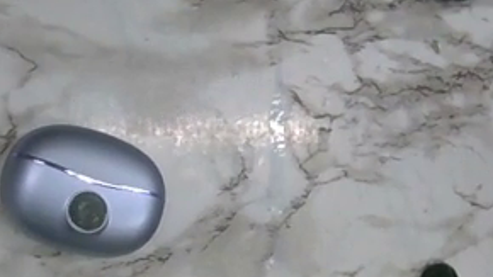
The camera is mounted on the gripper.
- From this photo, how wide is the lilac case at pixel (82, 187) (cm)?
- Somewhere near 6.2 cm.
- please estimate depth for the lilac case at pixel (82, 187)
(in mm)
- Somewhere near 247 mm.
